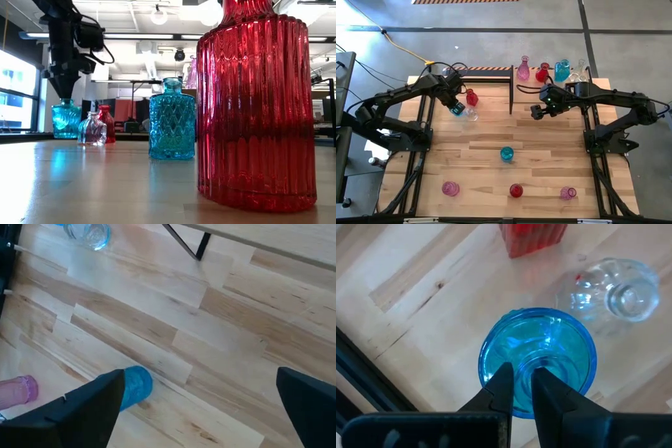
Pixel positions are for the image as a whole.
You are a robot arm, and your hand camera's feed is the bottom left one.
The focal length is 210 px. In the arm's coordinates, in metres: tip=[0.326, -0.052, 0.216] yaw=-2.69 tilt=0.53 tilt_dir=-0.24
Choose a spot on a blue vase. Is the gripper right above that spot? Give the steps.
Blue vase: pixel (134, 385)
Spot straight below the gripper: (251, 348)
Offset right in the image: about -0.166 m
Offset up in the image: about -0.061 m
Image right, in the arm's axes = (cos(yaw), sin(yaw)) = (cos(-2.69), sin(-2.69)) = (-0.900, -0.436)
Image up, in the arm's axes = (-sin(yaw), cos(yaw)) = (0.436, -0.900)
Move = offset right * image right + offset up * image up = -0.166 * (-0.900, -0.436) + (-0.061) * (0.436, -0.900) = (0.123, 0.127) m
Goal = tip + move = (0.326, -0.052) + (0.123, 0.127) = (0.449, 0.075) m
Distance to move = sqrt(0.123^2 + 0.127^2) = 0.177 m
Lined up (within 0.02 m)? 0.177 >= 0.02, so no
